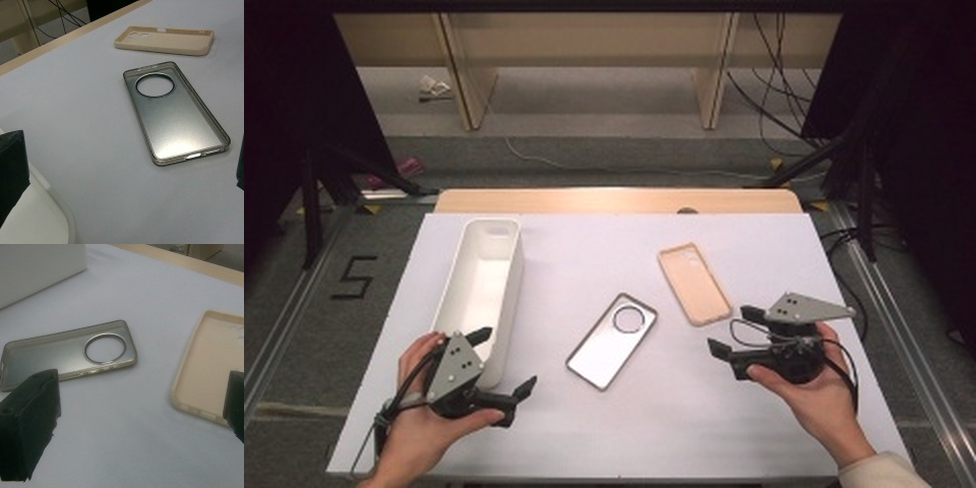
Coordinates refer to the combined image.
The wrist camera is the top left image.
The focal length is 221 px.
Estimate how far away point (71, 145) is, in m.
0.252
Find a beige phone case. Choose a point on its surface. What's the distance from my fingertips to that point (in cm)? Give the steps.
Where the fingertips would meet: at (133, 136), depth ~ 11.4 cm
Beige phone case: at (166, 40), depth ~ 40.7 cm
Forward = object depth - fingertip depth = 40.7 - 11.4 = 29.3 cm
Right of the fingertips ~ 8.6 cm
Down from the fingertips ~ -15.9 cm
Distance = sqrt(forward**2 + right**2 + down**2) = sqrt(29.3**2 + 8.6**2 + (-15.9)**2) = 34.4 cm
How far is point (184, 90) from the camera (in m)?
0.298
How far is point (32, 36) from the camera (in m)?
1.624
